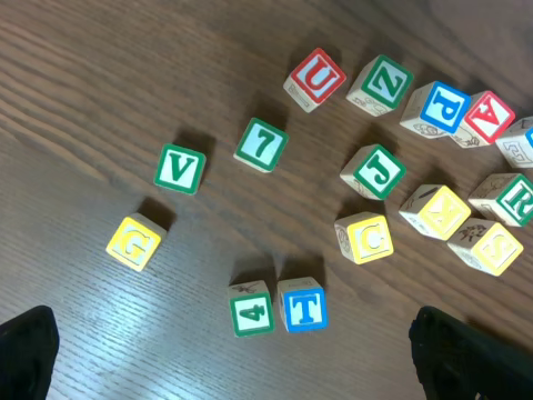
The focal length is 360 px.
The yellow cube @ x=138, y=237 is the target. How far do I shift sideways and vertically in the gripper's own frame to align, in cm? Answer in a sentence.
Aligning the claw with the yellow cube @ x=138, y=237 in the tool frame takes 6.6cm left and 6.5cm down.
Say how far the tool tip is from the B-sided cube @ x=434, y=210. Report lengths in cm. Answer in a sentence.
The B-sided cube @ x=434, y=210 is located 22.7cm from the end effector's fingertips.
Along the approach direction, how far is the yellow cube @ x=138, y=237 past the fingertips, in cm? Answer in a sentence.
Along the gripper's pointing direction, the yellow cube @ x=138, y=237 lies ahead of the fingertips by 14.9cm.
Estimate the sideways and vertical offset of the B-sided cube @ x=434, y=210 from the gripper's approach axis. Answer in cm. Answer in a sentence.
The sideways and vertical offset from the gripper's axis to the B-sided cube @ x=434, y=210 is 15.0cm right and 5.0cm down.
